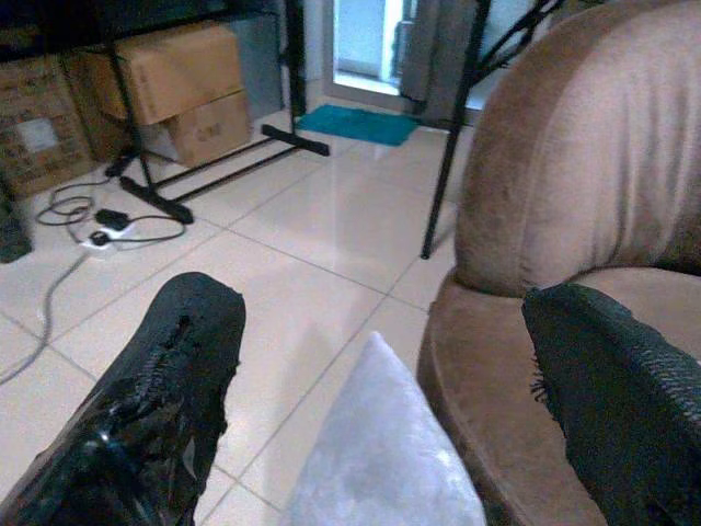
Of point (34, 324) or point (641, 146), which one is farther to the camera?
point (34, 324)

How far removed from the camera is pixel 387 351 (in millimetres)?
545

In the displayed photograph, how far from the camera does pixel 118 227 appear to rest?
124.2cm

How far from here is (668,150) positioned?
0.57 m

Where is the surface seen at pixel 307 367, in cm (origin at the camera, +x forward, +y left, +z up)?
(94.9, 9.3, -23.2)

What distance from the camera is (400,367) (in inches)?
20.73

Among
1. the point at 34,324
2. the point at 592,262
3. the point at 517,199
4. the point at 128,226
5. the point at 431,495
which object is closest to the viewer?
the point at 431,495

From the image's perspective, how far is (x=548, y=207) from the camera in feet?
1.66

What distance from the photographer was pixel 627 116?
0.53 meters

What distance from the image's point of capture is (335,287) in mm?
1146

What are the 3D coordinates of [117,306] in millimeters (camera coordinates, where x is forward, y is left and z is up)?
(1085, 569, -116)

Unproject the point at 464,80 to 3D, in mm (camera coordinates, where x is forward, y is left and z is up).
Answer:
(964, -248, 386)

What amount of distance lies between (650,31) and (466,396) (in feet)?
1.60

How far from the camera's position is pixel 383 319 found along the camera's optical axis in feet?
3.47

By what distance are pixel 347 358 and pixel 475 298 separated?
451 mm

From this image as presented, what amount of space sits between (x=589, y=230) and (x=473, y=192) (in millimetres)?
170

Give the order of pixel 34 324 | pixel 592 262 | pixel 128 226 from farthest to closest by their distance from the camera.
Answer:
pixel 128 226 → pixel 34 324 → pixel 592 262

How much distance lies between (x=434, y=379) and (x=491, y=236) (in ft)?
0.60

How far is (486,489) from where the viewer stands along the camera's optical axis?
1.416ft

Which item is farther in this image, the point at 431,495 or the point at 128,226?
the point at 128,226

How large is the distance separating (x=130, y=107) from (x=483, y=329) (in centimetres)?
118.5

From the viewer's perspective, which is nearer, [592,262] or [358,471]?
[358,471]

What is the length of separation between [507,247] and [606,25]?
294 millimetres
